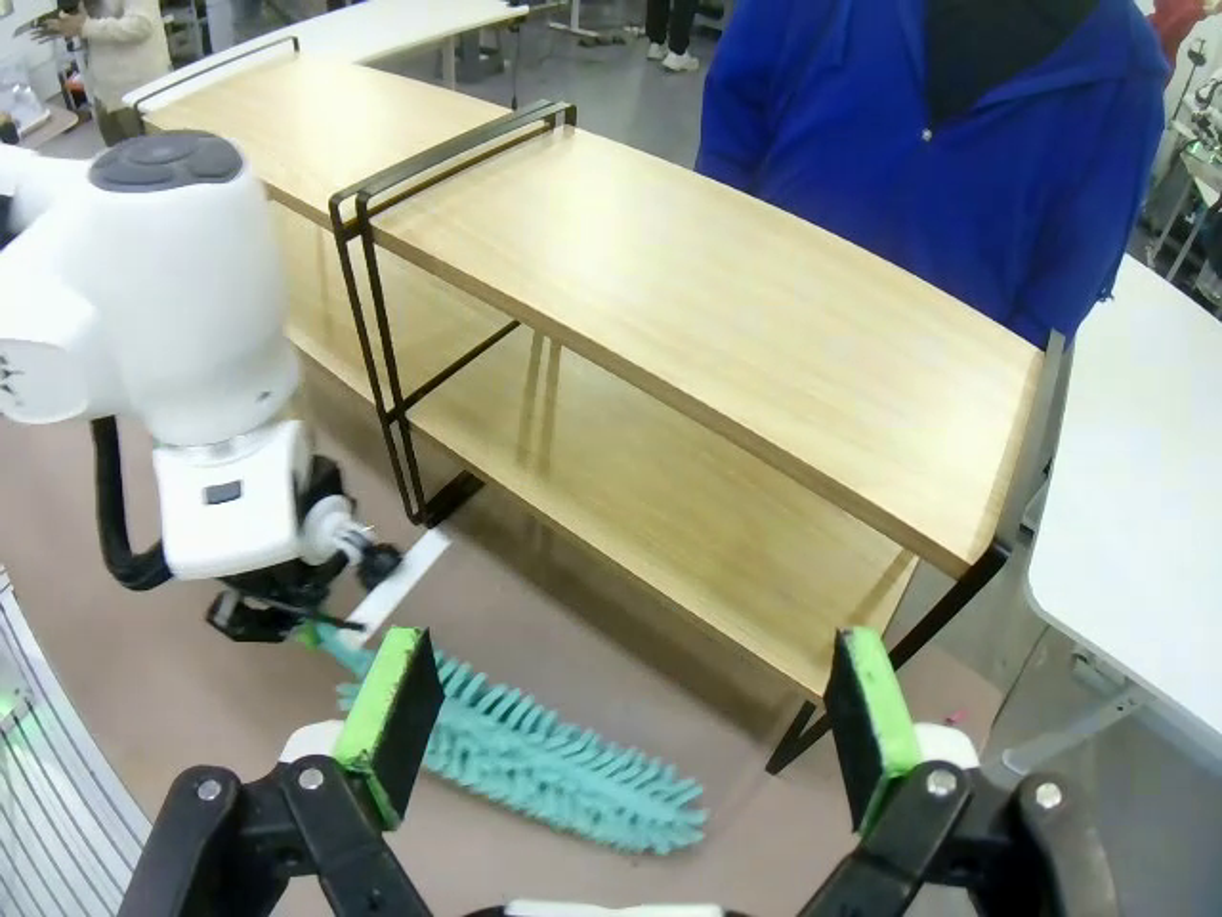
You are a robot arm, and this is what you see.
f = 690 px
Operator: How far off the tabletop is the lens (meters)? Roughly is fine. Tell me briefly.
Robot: The camera is 0.57 m above the tabletop.
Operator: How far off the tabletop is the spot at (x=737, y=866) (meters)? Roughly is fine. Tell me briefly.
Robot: Relative to the tabletop, the height of the spot at (x=737, y=866) is 0.00 m.
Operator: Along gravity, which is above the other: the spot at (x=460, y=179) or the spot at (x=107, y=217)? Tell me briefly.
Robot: Of the spot at (x=460, y=179) and the spot at (x=107, y=217), the spot at (x=107, y=217) is higher.
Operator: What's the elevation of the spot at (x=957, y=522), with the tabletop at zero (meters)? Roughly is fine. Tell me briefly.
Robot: The spot at (x=957, y=522) is 0.34 m above the tabletop.
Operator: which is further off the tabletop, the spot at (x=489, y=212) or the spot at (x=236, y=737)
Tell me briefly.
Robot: Of the spot at (x=489, y=212) and the spot at (x=236, y=737), the spot at (x=489, y=212) is higher.
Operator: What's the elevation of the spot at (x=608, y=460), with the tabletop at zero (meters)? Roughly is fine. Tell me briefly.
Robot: Measured up from the tabletop, the spot at (x=608, y=460) is at 0.16 m.
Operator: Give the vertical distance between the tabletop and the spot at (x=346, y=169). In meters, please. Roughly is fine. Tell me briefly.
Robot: Measured up from the tabletop, the spot at (x=346, y=169) is at 0.34 m.
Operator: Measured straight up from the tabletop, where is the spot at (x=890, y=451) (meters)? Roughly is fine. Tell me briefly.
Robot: Measured up from the tabletop, the spot at (x=890, y=451) is at 0.34 m.
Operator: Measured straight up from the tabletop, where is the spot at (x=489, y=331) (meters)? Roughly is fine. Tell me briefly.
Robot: The spot at (x=489, y=331) is 0.16 m above the tabletop.
